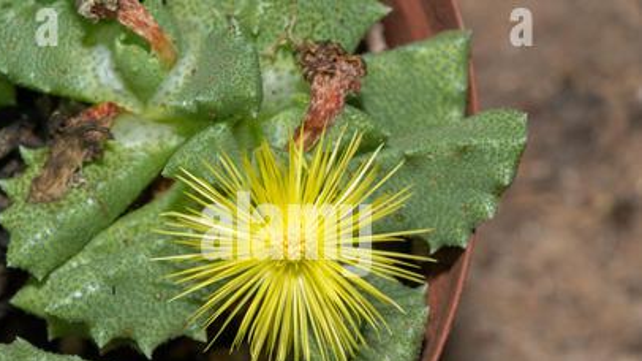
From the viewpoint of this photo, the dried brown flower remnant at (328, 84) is 13.6 cm away.
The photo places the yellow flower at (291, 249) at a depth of 12.9 cm.
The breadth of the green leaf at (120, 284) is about 1.1 cm.
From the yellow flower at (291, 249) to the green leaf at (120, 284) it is 1.8 cm.
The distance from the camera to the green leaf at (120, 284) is 13.9 cm.
